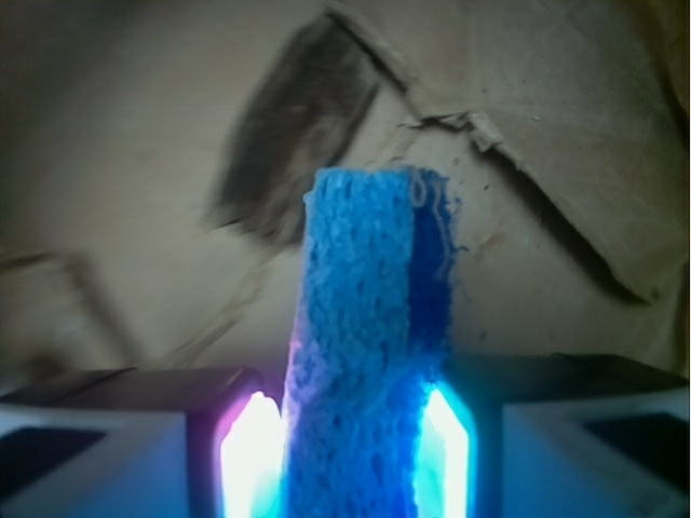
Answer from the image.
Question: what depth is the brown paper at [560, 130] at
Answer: 9.3cm from the camera.

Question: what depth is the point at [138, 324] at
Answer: 9.2cm from the camera.

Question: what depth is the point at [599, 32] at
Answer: 9.4cm from the camera.

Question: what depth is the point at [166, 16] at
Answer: 9.3cm from the camera.

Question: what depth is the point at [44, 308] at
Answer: 8.9cm from the camera.

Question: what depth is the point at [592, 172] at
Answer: 8.7cm from the camera.

